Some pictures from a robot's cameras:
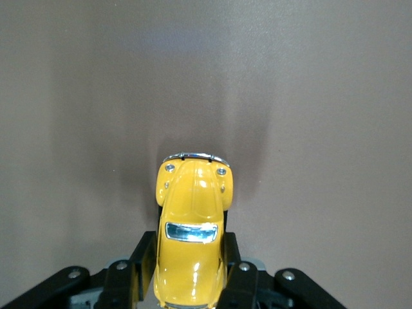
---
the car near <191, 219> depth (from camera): 14.1 cm.
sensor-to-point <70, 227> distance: 17.1 cm.
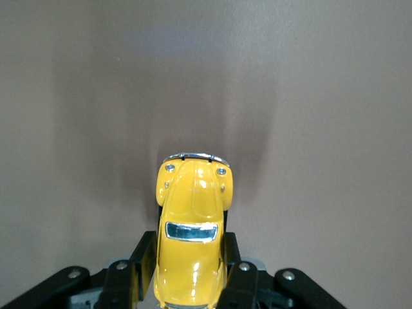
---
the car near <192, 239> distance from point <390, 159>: 14.5 cm.
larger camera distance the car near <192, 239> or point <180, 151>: Point <180, 151>.
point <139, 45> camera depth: 15.2 cm.
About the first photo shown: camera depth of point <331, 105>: 16.4 cm.
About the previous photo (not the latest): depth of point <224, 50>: 15.6 cm.
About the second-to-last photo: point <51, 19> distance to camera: 14.9 cm.
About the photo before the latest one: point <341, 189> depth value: 17.4 cm.
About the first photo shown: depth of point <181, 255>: 14.1 cm.
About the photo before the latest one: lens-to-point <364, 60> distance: 16.0 cm.
